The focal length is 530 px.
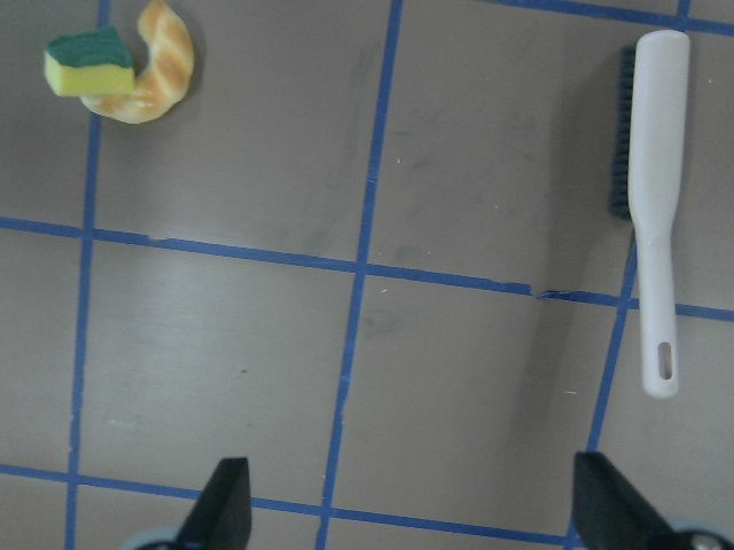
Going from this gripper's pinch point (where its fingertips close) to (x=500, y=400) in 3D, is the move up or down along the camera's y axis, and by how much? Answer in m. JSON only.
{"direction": "down", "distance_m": 0.061}

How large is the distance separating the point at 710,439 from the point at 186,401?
0.497 meters

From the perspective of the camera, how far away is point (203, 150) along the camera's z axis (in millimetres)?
463

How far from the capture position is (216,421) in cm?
50.2

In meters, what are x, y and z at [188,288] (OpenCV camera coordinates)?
(-0.168, 0.015, 0.481)

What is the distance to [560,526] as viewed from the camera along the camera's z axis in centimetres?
51.5

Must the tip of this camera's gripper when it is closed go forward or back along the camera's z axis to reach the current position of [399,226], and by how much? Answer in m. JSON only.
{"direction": "forward", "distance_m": 0.312}

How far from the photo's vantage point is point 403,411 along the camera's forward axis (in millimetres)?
499

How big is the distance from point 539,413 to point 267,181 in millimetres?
328

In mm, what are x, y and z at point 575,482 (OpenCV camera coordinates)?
(56, 59, 146)

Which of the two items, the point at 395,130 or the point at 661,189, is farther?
the point at 395,130

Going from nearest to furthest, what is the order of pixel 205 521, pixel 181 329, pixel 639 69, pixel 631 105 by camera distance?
pixel 205 521, pixel 639 69, pixel 631 105, pixel 181 329

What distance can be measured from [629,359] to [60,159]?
54.3cm

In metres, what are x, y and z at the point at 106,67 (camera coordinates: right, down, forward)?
(-0.209, -0.160, 0.413)

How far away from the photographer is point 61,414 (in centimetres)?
50.2

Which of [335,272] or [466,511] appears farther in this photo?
[466,511]

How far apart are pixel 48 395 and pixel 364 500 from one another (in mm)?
316

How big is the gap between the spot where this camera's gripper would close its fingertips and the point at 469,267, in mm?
332

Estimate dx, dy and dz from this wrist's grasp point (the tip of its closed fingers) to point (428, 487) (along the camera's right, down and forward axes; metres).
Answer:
(0.042, 0.148, 0.351)

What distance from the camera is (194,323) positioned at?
1.597ft

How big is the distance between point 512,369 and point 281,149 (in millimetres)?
289

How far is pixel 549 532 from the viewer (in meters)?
0.516

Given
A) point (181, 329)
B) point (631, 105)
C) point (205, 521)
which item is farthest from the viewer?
point (181, 329)

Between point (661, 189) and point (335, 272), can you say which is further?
point (335, 272)

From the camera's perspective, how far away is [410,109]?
45.5 centimetres

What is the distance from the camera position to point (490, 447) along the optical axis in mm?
503

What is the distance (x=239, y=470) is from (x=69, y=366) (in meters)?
0.440
